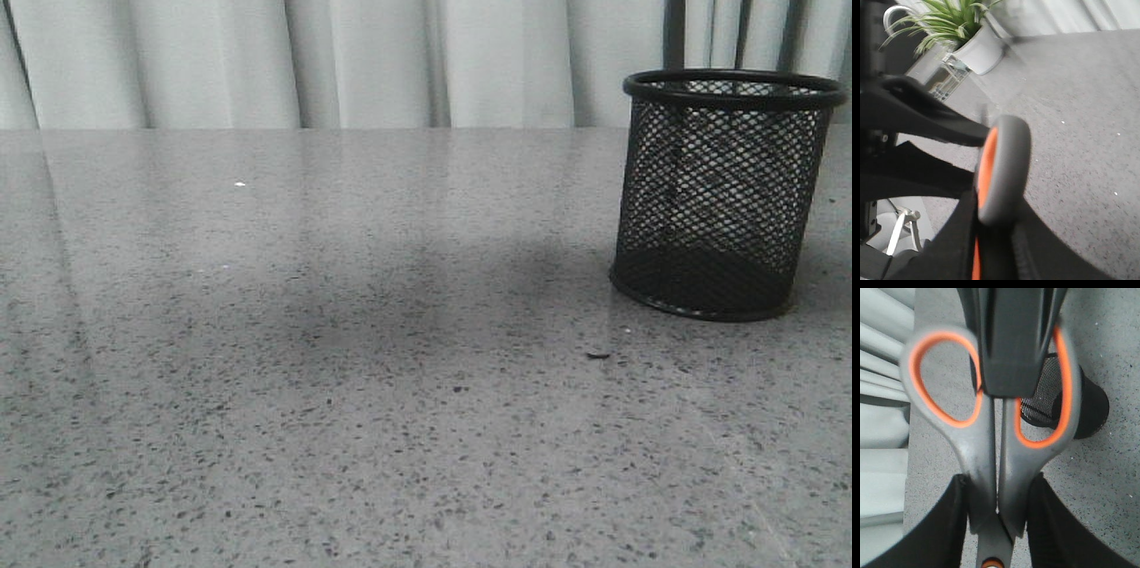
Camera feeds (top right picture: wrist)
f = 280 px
Where along the depth axis is pixel [1091, 256], counting from the camera? -> ~15 inches
What's the distance between the white pot @ [975, 44] and pixel [1105, 24]? -> ~18 inches
Camera distance of the white pot @ [975, 44]? -> ~40 inches
Find out if pixel [1105, 24] is farther than 60 inches from the camera
(Y/N) -> N
